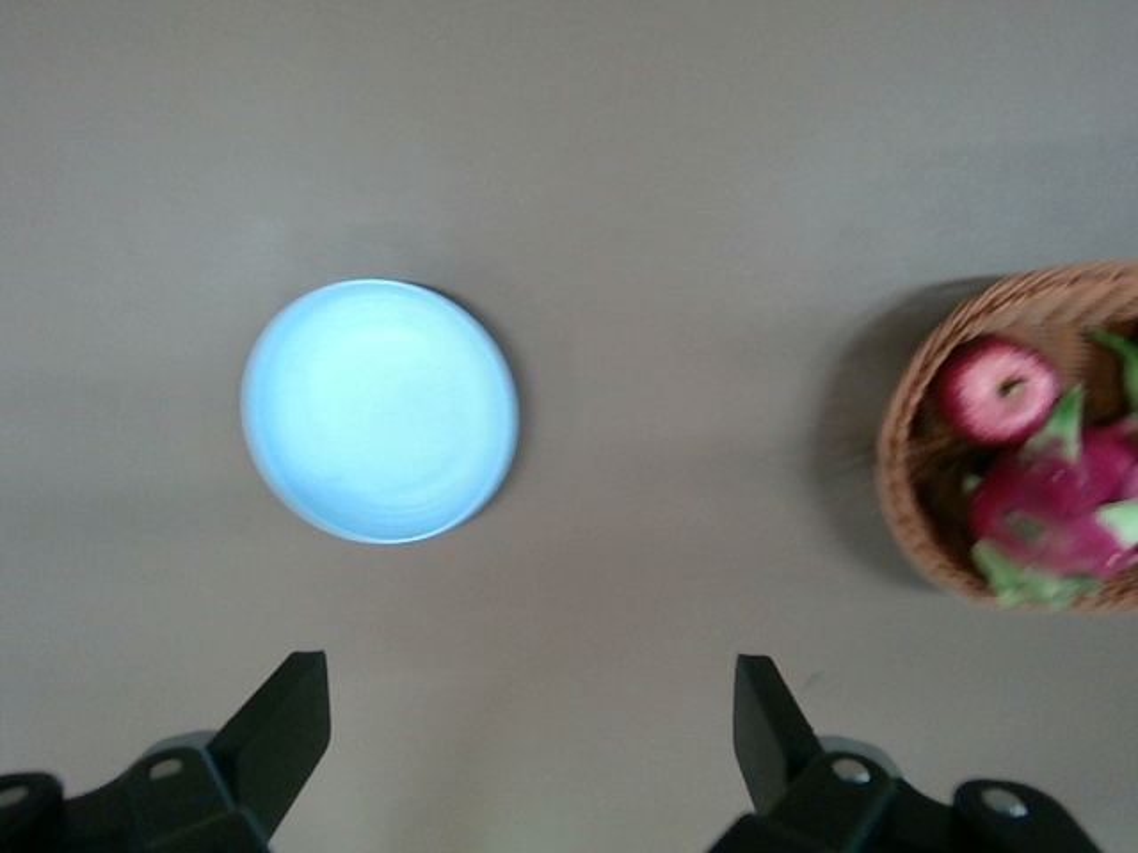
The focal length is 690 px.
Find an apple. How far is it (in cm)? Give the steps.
Location: (998, 386)
Opposite edges: (971, 439), (1018, 344)
Size in pixels = √((1018 − 971)² + (439 − 344)²) = 106 px
True size ≈ 6.6 cm
Distance from the camera = focal length × true size / size in pixels = 690 × 6.6 / 106 = 43.0 cm
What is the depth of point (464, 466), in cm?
52.5
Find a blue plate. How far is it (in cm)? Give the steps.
Location: (377, 390)
Opposite edges: (242, 412), (516, 412)
Size in pixels = 516 − 242 = 274 px
True size ≈ 20.3 cm
Distance from the camera = focal length × true size / size in pixels = 690 × 20.3 / 274 = 51.1 cm
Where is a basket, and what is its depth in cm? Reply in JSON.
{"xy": [1044, 310], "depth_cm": 47.5}
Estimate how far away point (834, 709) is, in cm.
58.1
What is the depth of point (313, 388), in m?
0.52
